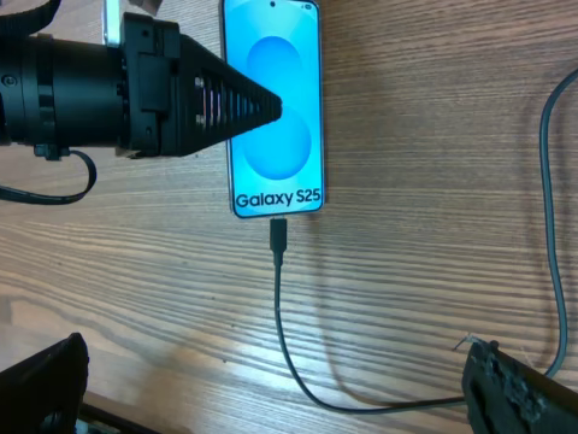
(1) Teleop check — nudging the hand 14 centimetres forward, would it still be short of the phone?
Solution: Yes
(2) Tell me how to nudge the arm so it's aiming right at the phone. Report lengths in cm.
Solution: Relative to where the gripper currently aims, the phone lies 0.5 centimetres to the left and 7.7 centimetres up.
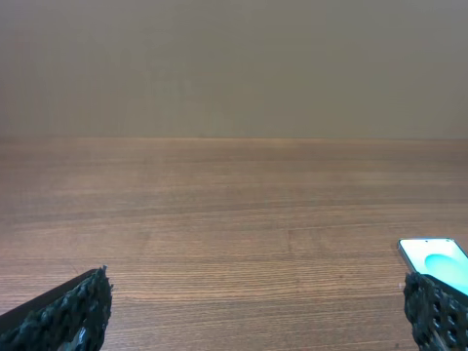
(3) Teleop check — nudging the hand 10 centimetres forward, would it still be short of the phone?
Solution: Yes
